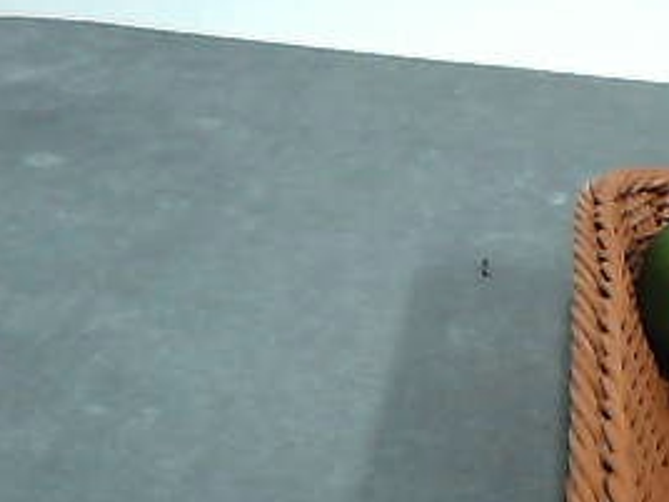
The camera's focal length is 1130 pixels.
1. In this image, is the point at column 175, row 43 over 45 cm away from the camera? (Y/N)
Y.
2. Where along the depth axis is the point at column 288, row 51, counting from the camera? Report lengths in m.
0.747 m.
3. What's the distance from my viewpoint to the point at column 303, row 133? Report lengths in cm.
61.3 cm.
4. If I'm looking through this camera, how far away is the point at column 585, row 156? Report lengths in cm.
59.4 cm.
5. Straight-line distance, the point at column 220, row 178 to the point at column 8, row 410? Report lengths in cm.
20.2 cm.
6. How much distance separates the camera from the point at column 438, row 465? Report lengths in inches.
13.7 in.
